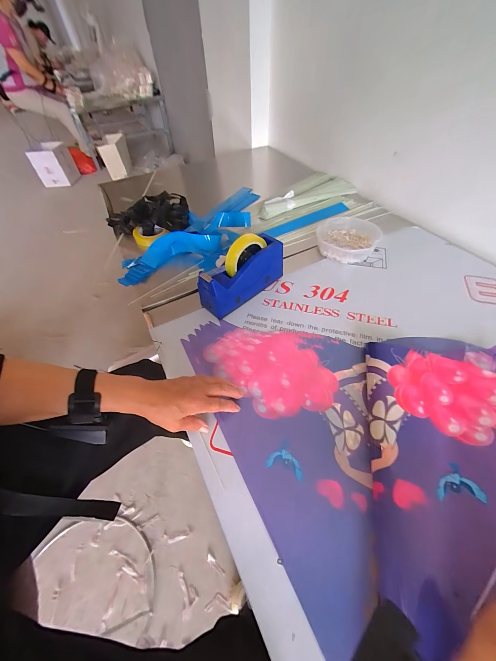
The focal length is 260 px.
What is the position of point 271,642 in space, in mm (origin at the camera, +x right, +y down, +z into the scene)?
(25, 330, 273)

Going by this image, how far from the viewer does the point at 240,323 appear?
1.813 feet

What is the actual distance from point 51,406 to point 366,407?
43.9 cm

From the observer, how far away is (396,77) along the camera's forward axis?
0.444 meters

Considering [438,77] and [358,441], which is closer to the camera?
[358,441]

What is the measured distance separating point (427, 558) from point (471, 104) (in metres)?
0.795

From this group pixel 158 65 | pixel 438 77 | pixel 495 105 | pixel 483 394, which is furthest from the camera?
pixel 158 65

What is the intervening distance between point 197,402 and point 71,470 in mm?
198

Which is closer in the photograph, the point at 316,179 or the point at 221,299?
the point at 221,299

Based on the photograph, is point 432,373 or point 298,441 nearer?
point 298,441

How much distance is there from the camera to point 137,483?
0.769 metres

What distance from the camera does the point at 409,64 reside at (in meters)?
0.404

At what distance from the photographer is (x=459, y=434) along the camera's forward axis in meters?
0.370

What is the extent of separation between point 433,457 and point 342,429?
4.60 inches

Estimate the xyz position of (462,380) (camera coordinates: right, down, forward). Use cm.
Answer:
(35.3, 8.3, 42.5)

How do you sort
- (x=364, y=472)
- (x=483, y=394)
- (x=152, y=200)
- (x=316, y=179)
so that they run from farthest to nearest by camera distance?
(x=316, y=179) → (x=152, y=200) → (x=483, y=394) → (x=364, y=472)

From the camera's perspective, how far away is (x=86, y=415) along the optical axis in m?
0.344

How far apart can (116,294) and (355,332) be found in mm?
1254

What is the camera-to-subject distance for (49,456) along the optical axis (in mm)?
361

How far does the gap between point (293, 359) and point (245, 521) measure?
0.856 feet

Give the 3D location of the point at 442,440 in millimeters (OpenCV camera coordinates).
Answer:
(275, 156, 365)

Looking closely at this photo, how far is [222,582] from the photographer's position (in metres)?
0.626

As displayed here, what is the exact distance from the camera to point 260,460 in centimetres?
38.8
